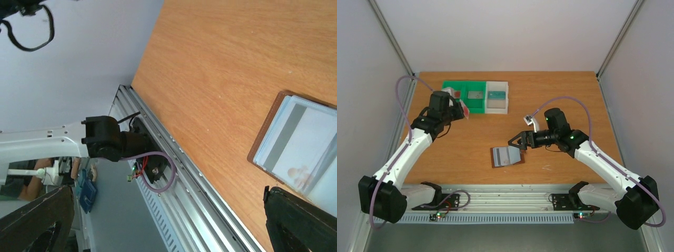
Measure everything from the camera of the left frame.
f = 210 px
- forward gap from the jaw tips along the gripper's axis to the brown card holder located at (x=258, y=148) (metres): 0.158
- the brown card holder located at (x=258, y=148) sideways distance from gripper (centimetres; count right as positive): 11.8
